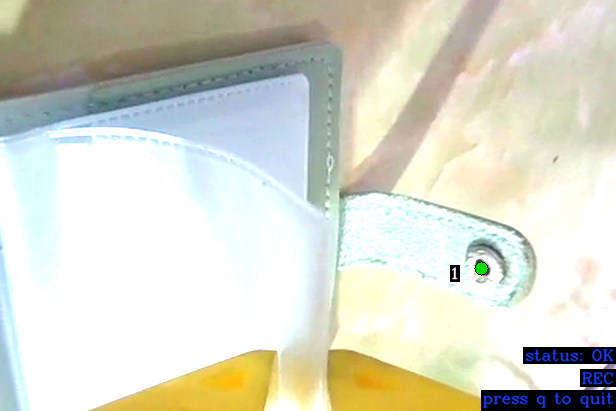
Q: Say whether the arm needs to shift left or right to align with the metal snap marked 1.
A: Right.
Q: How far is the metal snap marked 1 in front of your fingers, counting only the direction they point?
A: 48 mm.
